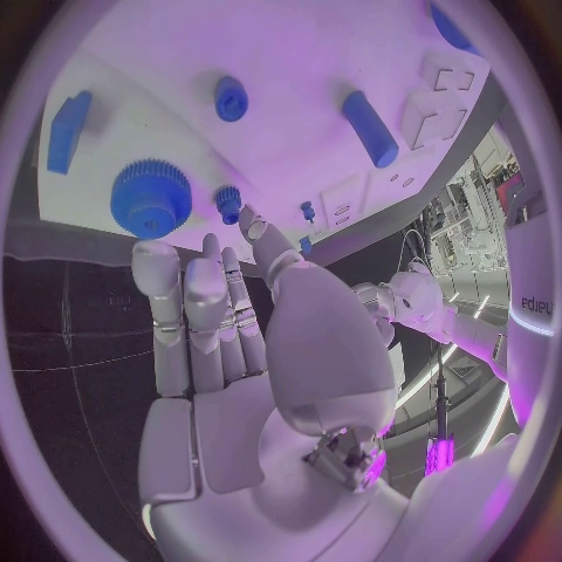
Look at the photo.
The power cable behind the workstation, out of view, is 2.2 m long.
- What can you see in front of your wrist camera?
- Blue gears, other blue parts, a white board, a robotic hand
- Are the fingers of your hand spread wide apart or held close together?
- Close together
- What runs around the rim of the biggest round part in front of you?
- Small ridged teeth
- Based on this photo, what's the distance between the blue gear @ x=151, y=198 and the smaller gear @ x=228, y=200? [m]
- about 0.06 meters
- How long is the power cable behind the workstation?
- The power cable is 2.2 m long.
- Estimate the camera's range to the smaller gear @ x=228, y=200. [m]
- about 0.12 meters
